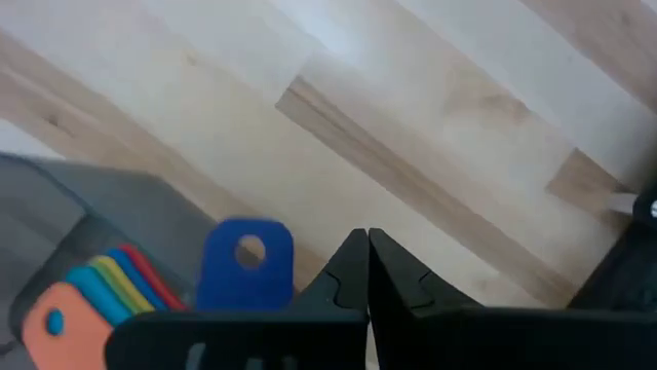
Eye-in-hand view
Q1. How far away does pixel (36, 297) sit from the point where this was shot?
a: 0.132 meters b: 0.189 meters c: 0.271 meters
A1. b

Q2. From the camera, how far is pixel (524, 244)?
a: 0.052 meters b: 0.102 meters c: 0.202 meters
A2. c

Q3. So how far is pixel (524, 244) from pixel (360, 209)?
a: 0.102 meters b: 0.064 meters
A3. a

